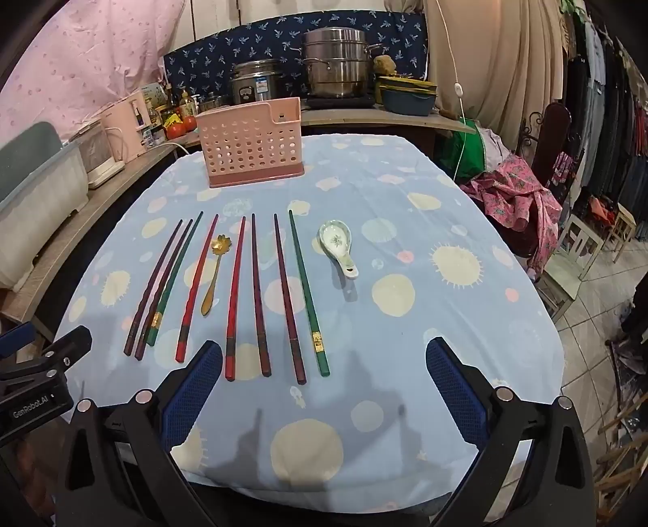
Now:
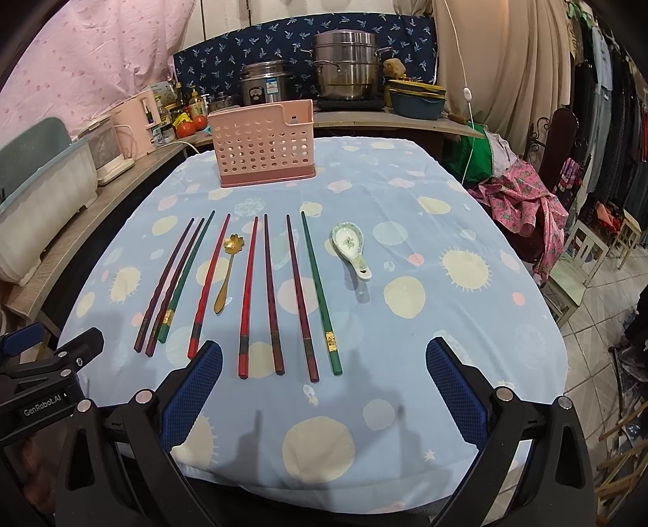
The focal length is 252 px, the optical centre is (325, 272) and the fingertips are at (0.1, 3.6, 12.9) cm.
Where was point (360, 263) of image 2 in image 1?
[347, 261]
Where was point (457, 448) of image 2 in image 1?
[455, 448]
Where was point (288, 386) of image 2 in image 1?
[275, 388]
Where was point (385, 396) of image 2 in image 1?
[377, 397]
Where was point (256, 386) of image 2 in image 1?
[243, 389]
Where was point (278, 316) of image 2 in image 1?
[265, 317]
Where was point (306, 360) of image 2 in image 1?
[293, 361]
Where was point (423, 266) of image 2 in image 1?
[413, 263]
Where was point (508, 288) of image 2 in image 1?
[501, 284]
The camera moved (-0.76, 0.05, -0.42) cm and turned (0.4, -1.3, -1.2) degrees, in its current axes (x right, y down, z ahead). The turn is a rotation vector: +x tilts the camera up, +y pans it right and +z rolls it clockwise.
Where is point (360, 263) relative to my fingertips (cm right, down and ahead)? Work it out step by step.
In image 1: (347, 261)
Lens distortion: small
Corrected for the turn = (347, 261) rotated by (-0.4, 1.3, 1.2) degrees = (353, 263)
Shift in x = 353 − 360 = -7 px, too small to triangulate
Depth by eye ≈ 25.7 cm
Right of the camera = (x − centre x) × depth ÷ focal length = (360 − 325) × 25.7 ÷ 252 = 3.6 cm
Down from the camera = (y − centre y) × depth ÷ focal length = (263 − 272) × 25.7 ÷ 252 = -0.9 cm
From the fingertips = (right, down, depth) − fingertips = (3.6, -0.9, 25.7) − (0.1, 3.6, 12.9) = (3.5, -4.5, 12.8) cm
If I closed now, would that point be between the fingertips? no
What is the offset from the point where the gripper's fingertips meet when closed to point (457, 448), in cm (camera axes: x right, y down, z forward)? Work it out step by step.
In image 1: (455, 448)
Lens distortion: too large to triangulate
Depth by eye ≈ 13.8 cm
Right of the camera ≈ 10.2 cm
Down from the camera ≈ 13.6 cm
From the fingertips = (right, down, depth) − fingertips = (10.2, 13.6, 13.8) − (0.1, 3.6, 12.9) = (10.1, 10.0, 0.9) cm
If I closed now, would that point be between the fingertips? no
